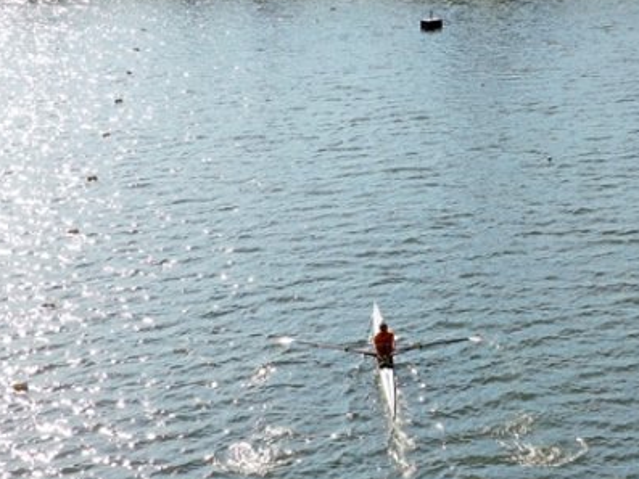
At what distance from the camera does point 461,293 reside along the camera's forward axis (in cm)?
3737

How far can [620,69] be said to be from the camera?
62.5 meters

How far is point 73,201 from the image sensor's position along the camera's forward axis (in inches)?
1831

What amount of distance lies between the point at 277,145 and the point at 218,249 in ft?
37.6

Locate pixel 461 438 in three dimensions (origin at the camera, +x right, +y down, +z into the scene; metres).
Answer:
(2.84, 3.97, 29.94)

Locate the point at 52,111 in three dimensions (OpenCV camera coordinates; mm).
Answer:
(-10423, -4998, 59084)

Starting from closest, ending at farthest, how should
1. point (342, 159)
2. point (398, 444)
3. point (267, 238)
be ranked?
1. point (398, 444)
2. point (267, 238)
3. point (342, 159)

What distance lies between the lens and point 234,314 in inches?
1449

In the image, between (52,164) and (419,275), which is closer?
(419,275)

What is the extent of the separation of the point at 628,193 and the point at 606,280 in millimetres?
7441

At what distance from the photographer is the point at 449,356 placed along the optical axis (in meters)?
33.8

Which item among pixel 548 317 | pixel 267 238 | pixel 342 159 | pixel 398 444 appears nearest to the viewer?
pixel 398 444

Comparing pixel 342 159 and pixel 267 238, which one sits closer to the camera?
pixel 267 238

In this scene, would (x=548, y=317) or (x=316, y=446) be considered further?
(x=548, y=317)

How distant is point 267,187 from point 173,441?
17515 millimetres

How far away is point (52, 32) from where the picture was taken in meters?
78.3

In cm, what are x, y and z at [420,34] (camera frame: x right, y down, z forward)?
(496, -1001, 7317)

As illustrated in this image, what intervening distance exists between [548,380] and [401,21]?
4750 cm

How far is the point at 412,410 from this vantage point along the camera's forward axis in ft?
102

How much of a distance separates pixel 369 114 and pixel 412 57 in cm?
1182

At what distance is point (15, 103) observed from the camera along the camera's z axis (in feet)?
200

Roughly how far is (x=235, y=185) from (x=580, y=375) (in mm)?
17654

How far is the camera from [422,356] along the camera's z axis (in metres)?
33.7
